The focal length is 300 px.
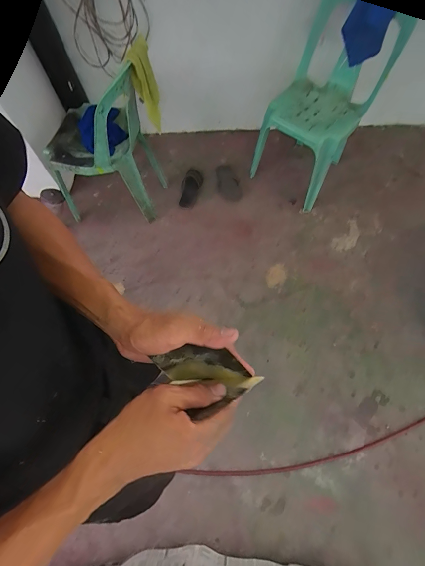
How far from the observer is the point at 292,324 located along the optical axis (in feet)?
4.69

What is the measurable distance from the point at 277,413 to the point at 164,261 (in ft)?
3.19

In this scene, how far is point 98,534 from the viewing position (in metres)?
1.04

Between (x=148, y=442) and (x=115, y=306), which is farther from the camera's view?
(x=115, y=306)

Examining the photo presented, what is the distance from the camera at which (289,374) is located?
4.169 ft

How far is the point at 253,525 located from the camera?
3.503 feet

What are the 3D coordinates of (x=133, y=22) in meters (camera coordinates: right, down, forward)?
(-0.423, -1.391, 1.602)

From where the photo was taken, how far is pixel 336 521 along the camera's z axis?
1.08m

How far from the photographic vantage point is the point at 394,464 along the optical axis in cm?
115.4

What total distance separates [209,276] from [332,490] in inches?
41.93

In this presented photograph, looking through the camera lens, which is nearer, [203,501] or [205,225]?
[203,501]

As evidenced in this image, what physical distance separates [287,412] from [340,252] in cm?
86.1

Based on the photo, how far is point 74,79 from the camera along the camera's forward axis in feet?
5.91

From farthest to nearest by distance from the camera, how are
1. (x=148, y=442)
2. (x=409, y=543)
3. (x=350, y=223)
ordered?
(x=350, y=223)
(x=409, y=543)
(x=148, y=442)

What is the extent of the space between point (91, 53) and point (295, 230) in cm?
155.0

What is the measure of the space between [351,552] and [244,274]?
1151mm

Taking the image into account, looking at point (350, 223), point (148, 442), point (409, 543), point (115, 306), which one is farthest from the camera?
point (350, 223)

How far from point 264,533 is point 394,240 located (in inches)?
54.72

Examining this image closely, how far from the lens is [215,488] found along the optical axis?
1.12 m

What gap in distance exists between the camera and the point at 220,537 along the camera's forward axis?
41.91 inches

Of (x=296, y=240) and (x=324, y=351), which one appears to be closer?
(x=324, y=351)

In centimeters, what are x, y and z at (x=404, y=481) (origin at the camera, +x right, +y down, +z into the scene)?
(72.4, 74.7, 112.8)

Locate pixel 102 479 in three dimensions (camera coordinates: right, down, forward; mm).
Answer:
(-97, 174, 266)
